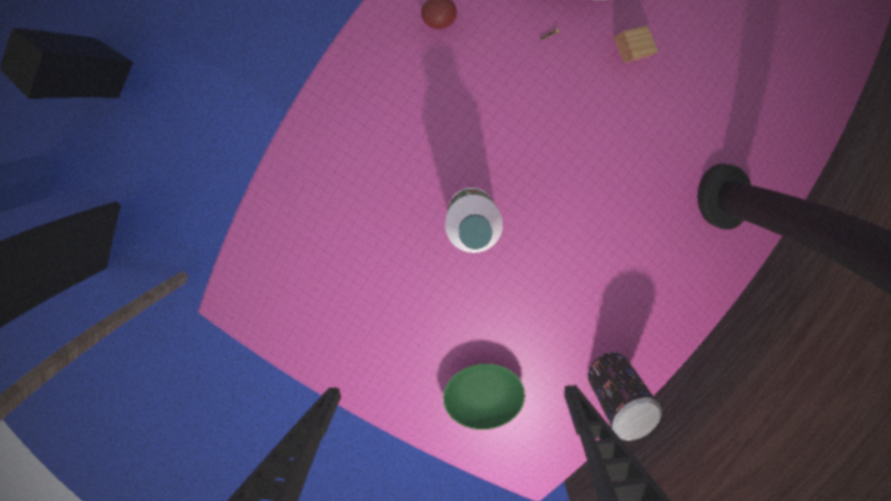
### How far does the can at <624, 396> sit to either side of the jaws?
19.3 cm to the right

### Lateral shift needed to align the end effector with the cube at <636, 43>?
19.6 cm to the right

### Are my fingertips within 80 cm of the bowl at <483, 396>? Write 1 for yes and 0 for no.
1

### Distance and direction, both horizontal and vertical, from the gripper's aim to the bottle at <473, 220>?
1.2 cm to the right, then 2.9 cm up

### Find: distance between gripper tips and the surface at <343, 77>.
40.0 cm

